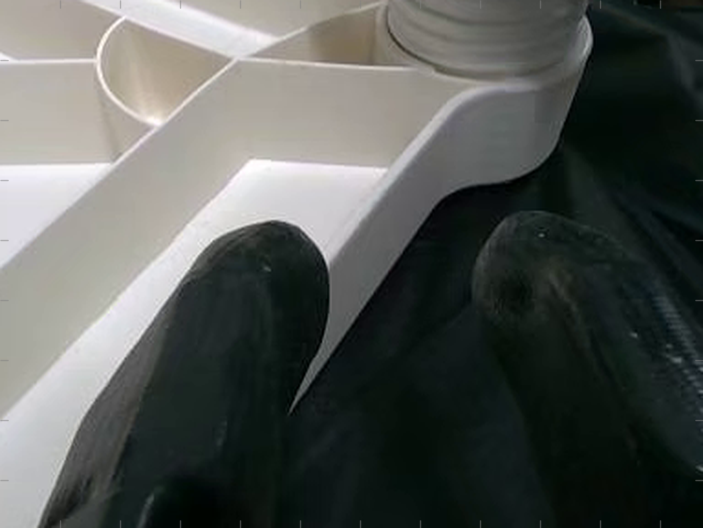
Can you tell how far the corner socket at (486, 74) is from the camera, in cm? 16.7
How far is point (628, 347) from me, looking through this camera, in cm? 6.7
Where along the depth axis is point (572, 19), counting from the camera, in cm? 16.6
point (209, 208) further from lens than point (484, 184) no
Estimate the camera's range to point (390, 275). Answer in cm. 17.1
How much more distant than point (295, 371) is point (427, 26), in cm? 8.4
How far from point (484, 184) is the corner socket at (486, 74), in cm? 3.6
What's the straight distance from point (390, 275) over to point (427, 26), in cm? 5.7
